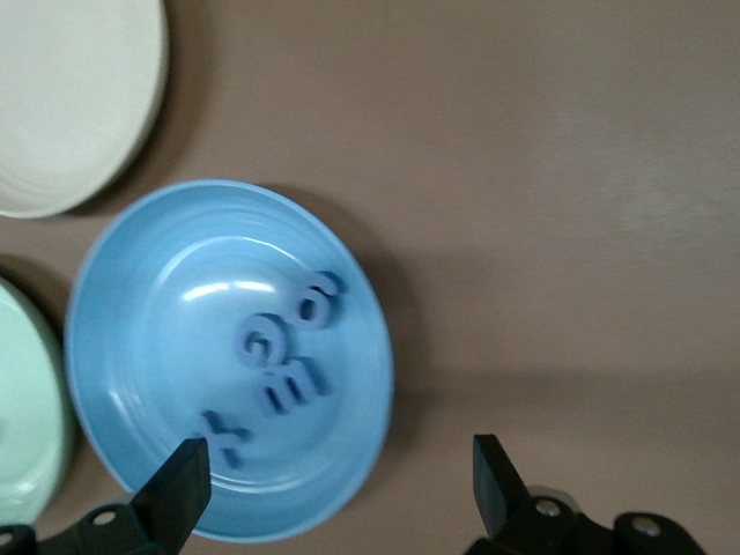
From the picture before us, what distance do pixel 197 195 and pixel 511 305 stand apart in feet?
0.555

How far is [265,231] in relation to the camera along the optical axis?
0.240m

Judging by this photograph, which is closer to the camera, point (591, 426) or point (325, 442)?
point (591, 426)

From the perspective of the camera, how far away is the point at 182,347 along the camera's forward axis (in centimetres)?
26.9

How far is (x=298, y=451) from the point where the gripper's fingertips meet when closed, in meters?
0.101

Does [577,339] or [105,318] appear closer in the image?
[577,339]

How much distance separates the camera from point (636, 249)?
20.1 cm

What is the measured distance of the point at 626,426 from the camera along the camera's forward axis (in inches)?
8.12

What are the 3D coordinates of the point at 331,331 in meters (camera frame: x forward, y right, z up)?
(0.240, -0.022, -0.028)

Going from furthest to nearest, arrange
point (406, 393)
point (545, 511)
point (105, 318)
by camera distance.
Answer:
point (105, 318) → point (406, 393) → point (545, 511)

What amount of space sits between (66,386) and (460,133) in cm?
29.9

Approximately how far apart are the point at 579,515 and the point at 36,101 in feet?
1.252

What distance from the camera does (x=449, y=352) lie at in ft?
0.750

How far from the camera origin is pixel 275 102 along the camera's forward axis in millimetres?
248

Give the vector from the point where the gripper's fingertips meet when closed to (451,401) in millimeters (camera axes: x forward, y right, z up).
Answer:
(66, 51, -3)

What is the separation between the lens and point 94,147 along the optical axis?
287 mm

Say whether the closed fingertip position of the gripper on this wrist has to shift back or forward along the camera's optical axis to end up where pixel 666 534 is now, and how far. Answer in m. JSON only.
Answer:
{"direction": "back", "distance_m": 0.072}

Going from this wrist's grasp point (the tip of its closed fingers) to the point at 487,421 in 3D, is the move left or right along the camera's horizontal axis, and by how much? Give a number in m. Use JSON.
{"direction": "right", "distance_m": 0.068}

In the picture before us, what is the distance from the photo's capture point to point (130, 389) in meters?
0.271

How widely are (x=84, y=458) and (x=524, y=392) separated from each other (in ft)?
0.985

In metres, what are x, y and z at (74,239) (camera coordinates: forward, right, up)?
(0.300, -0.202, 0.027)

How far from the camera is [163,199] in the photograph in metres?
0.235

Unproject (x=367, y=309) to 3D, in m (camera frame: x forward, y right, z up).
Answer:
(0.229, -0.003, -0.015)

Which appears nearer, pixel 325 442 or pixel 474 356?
pixel 474 356

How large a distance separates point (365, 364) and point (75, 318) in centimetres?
17.5

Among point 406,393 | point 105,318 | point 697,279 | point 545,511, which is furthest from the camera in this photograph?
point 105,318

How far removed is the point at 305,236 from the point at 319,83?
0.274 feet
